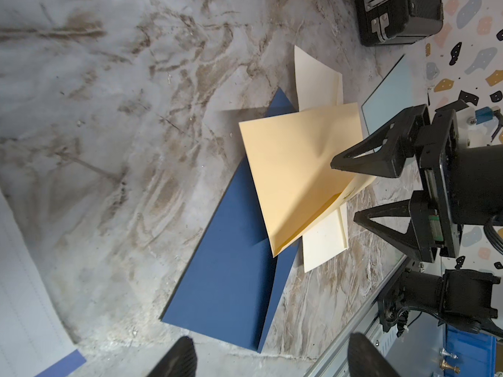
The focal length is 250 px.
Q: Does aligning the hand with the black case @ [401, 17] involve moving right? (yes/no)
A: yes
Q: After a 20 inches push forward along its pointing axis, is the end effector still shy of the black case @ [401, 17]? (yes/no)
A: no
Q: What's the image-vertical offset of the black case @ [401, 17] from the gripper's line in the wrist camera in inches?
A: up 6 inches
